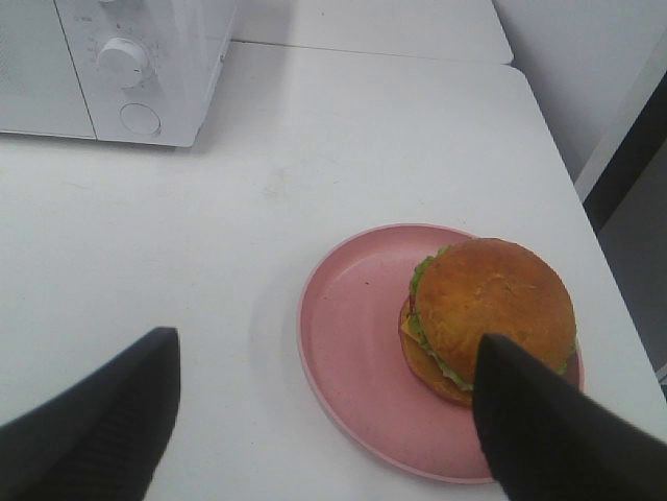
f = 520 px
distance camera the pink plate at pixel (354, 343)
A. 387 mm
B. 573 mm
A

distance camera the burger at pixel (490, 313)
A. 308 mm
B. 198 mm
A

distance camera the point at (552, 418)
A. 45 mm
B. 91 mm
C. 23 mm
B

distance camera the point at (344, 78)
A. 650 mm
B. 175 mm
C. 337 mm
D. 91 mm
A

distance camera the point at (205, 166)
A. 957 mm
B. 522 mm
B

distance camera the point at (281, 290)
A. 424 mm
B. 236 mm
A

